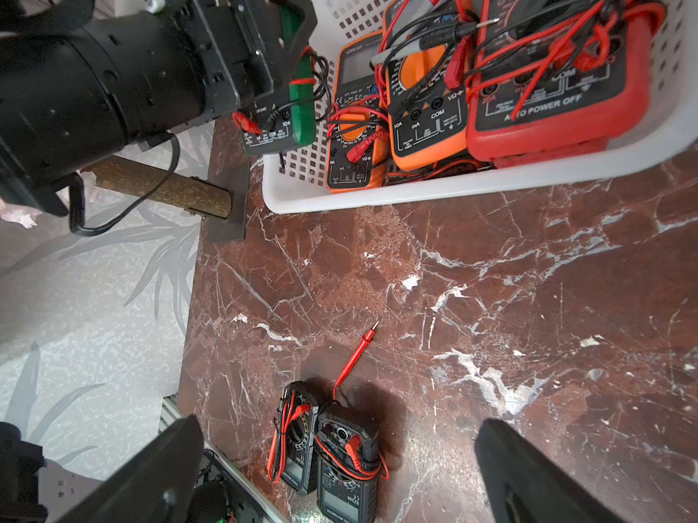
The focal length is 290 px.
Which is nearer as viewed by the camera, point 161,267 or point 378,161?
point 378,161

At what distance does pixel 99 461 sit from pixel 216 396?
0.331 metres

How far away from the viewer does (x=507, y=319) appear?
10.83 inches

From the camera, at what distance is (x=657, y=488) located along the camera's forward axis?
0.210m

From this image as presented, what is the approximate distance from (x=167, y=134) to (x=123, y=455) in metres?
0.783

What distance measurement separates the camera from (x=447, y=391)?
0.984ft

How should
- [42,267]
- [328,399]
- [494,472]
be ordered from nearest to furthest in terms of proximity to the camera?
[494,472] < [328,399] < [42,267]

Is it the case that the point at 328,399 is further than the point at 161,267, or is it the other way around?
the point at 161,267

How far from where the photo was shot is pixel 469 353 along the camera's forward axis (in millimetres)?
292

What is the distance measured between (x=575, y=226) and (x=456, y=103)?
0.452 feet

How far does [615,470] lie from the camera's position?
0.223 metres

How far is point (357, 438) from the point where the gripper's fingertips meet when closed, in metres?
0.242

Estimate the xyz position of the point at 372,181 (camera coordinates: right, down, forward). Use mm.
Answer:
(25, -84, 335)

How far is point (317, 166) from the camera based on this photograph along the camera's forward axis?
15.29 inches

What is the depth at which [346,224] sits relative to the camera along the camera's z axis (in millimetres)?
403

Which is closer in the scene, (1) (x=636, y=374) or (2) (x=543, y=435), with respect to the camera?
(1) (x=636, y=374)

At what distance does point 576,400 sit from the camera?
240mm

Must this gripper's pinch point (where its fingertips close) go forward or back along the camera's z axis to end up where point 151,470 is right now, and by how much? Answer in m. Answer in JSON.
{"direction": "back", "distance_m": 0.027}

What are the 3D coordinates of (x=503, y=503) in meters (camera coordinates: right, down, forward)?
(0.043, 0.064, 0.084)

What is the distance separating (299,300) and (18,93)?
1.160ft

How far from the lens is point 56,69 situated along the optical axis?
129 millimetres

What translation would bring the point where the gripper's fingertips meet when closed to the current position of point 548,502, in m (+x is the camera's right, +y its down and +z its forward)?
(0.048, -0.001, -0.027)

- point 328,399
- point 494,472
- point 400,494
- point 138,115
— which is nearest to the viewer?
point 494,472

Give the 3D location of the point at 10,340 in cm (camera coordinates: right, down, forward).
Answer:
(-61.0, 13.2, 50.0)

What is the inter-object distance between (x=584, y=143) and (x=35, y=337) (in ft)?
2.720

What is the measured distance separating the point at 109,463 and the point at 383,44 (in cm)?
90.0

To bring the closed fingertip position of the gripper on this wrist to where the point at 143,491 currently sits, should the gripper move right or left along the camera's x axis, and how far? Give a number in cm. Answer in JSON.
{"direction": "left", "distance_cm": 4.3}
